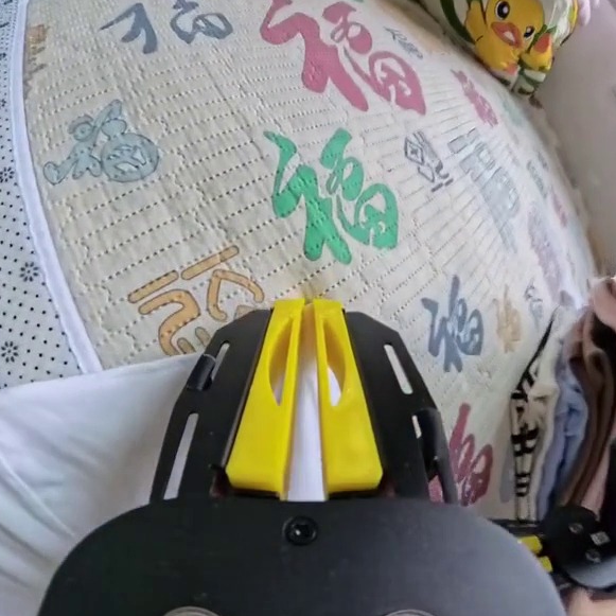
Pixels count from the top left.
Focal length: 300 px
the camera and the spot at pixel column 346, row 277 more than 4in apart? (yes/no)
yes
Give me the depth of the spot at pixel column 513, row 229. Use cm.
I'd say 32.3cm.
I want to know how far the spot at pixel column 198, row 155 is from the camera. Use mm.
154mm, roughly.
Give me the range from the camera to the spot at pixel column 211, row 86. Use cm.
16.3cm, roughly.
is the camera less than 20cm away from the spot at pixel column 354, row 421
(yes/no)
yes
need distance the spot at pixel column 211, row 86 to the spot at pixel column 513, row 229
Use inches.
It's about 14.7in.
